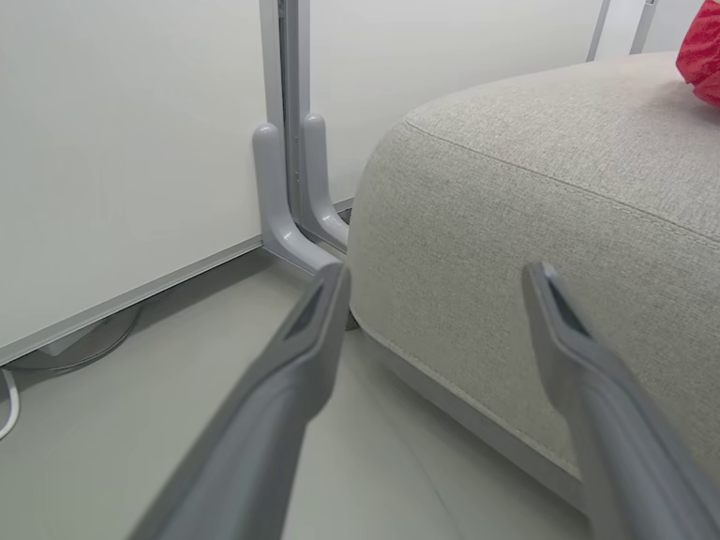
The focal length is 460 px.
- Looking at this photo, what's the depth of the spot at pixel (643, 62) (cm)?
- 52.4cm
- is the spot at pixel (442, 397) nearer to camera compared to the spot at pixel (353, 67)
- Yes
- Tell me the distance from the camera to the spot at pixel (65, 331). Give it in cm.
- 56.8cm
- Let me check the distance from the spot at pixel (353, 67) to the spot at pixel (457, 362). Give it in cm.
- 48.8cm
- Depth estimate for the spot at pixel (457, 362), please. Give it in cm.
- 40.3cm
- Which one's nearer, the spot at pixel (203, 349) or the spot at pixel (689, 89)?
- The spot at pixel (689, 89)
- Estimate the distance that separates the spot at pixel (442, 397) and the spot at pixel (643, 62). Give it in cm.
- 49.6cm
